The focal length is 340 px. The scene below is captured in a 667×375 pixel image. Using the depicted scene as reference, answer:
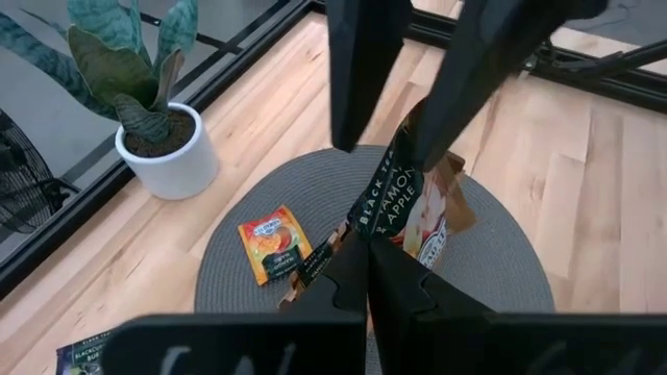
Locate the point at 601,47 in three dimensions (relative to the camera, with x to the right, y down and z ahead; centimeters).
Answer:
(48.4, -26.1, 60.8)

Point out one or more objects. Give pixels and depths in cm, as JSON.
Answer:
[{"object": "orange sachet", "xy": [273, 245], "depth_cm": 37.2}, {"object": "white-potted plant", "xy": [157, 136], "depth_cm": 36.7}]

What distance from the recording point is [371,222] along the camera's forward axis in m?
0.111

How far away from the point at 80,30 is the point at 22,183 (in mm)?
1363

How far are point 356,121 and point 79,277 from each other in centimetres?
38.6

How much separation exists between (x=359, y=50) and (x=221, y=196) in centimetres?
34.6

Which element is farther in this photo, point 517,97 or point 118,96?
point 517,97

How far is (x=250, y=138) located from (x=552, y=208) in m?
0.406

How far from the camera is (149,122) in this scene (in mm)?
338

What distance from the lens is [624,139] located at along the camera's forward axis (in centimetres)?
49.0

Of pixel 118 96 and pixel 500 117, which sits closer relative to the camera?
pixel 118 96

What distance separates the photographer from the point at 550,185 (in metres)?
0.438

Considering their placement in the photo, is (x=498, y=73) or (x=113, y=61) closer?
(x=498, y=73)

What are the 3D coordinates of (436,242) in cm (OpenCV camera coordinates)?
(3.8, 2.0, 12.9)

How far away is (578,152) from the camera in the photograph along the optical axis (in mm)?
472

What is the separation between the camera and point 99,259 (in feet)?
1.205

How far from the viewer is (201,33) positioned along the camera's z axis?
2.100 meters

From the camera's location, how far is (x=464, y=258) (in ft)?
1.233
